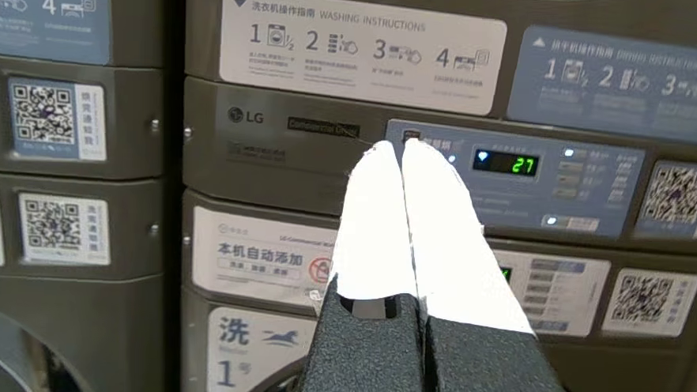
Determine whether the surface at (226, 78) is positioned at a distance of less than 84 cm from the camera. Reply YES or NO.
YES
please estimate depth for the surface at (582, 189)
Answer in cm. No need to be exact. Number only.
55
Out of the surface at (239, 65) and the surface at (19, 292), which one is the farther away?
surface at (19, 292)
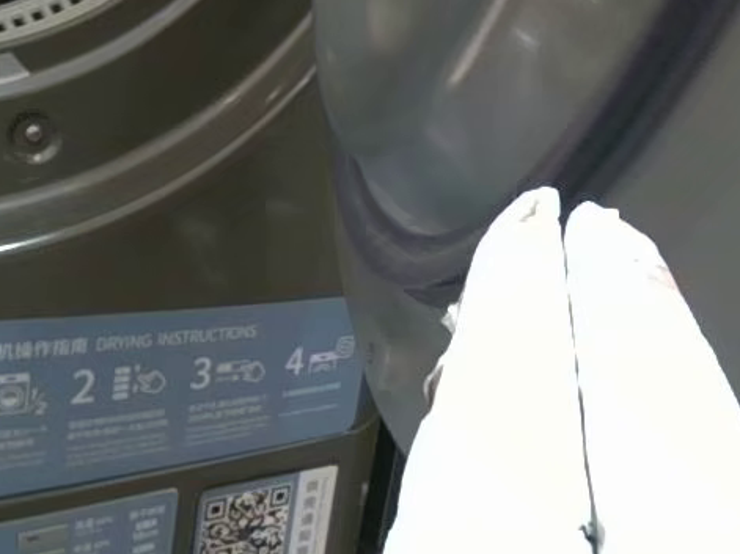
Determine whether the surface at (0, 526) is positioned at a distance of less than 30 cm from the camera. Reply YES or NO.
NO
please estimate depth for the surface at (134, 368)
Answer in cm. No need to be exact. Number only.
55
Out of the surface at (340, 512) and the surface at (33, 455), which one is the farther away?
surface at (340, 512)
